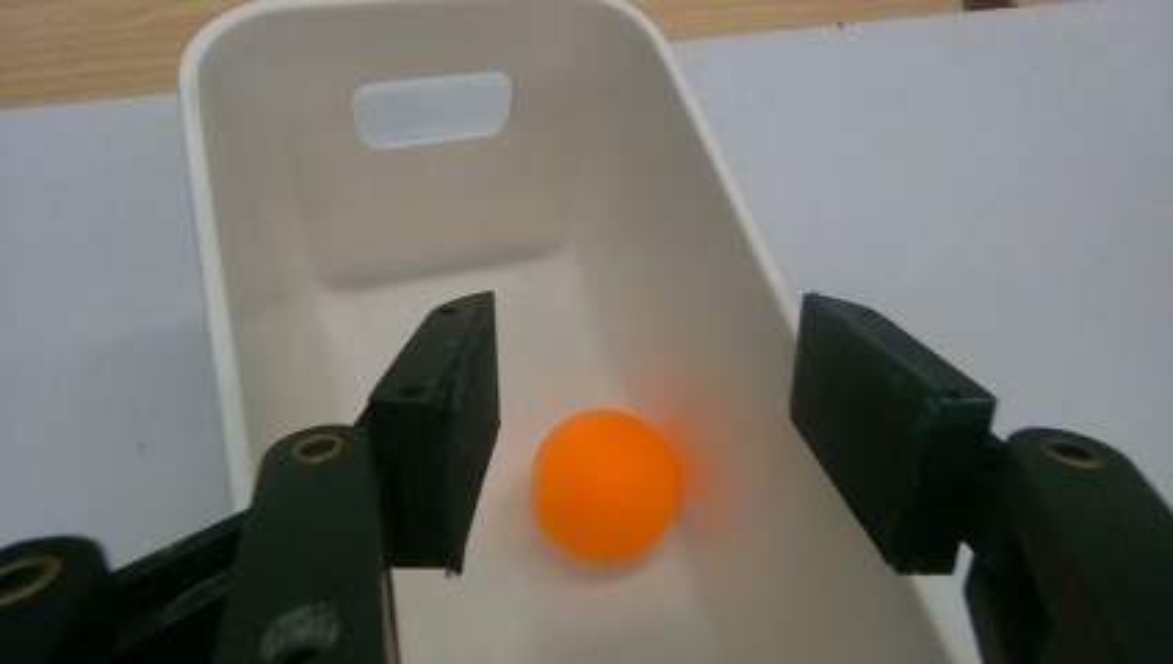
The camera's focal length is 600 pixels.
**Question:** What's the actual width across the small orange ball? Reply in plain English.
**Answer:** A grasp on the small orange ball requires a jaw opening of about 44 mm.

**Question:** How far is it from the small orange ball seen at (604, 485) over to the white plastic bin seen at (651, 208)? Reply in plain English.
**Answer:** The white plastic bin lies at a distance from the small orange ball of about 76 mm.

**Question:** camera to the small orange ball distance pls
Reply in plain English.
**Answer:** The camera sees the small orange ball at a depth of 167 mm.

